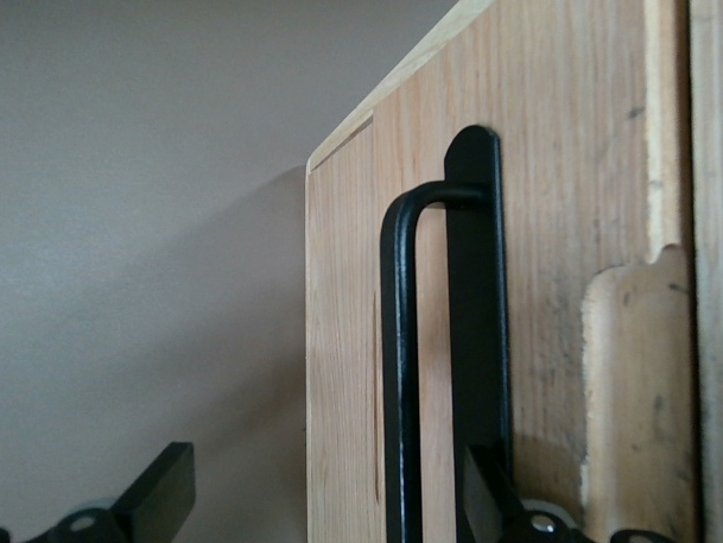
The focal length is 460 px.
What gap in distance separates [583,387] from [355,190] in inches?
7.07

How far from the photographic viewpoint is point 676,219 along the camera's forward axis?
0.11 meters

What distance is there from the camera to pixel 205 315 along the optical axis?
353 mm

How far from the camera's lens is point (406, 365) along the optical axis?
0.14 metres

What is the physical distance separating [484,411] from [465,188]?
75 millimetres

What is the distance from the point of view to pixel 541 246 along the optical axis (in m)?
0.14

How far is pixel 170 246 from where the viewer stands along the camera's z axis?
34.6 cm

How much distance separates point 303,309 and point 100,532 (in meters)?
0.29

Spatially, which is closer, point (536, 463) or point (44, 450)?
point (536, 463)

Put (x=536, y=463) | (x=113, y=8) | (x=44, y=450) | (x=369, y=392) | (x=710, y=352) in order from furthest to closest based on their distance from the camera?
(x=113, y=8) → (x=44, y=450) → (x=369, y=392) → (x=536, y=463) → (x=710, y=352)

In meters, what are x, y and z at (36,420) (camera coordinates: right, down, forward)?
(-0.220, 0.100, 0.307)

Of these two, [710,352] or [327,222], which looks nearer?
[710,352]

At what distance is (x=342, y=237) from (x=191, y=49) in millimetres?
204

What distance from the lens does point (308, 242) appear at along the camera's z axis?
14.23 inches

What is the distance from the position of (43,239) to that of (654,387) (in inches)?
14.13

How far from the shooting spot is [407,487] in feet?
0.47

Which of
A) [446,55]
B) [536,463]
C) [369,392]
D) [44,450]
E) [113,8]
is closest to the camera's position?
[536,463]

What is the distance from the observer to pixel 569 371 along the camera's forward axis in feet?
0.41

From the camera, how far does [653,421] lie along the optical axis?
0.10m

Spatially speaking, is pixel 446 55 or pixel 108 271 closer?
pixel 446 55

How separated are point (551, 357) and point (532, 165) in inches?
2.27

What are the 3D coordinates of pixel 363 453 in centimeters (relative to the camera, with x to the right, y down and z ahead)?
(0.1, 10.6, 26.7)

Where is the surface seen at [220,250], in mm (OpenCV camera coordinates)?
(-111, -17, 360)
